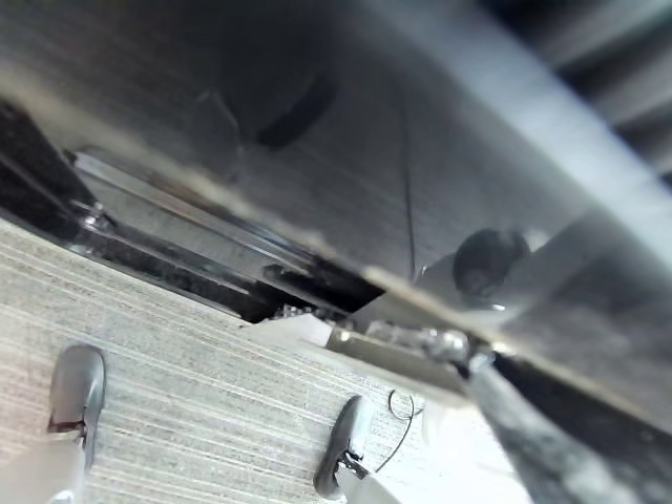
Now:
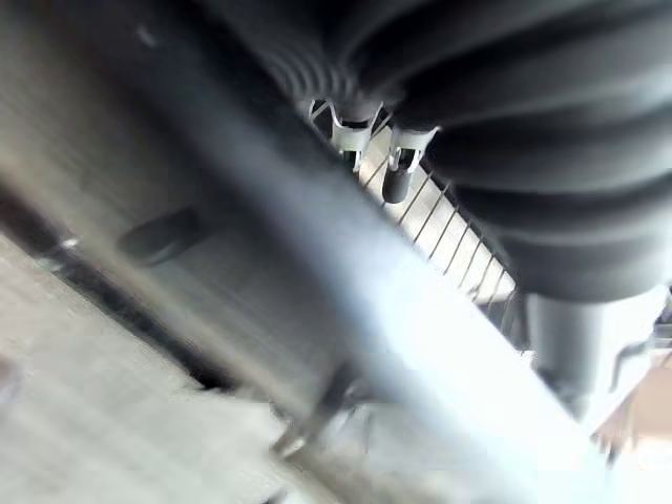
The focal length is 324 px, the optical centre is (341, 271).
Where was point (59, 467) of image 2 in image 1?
[197, 406]
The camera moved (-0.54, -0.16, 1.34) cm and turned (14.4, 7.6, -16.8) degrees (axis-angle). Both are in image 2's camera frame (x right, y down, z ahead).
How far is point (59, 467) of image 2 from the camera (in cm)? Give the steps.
Match in image 1: (197, 406)
Lens distortion: small
With the camera's turn undone = (197, 406) rotated by (-14.4, -7.6, 16.8) degrees = (61, 462)
Shift in y = 462 − 467 = -5 px, too small to triangulate
Depth ≈ 44.5 cm
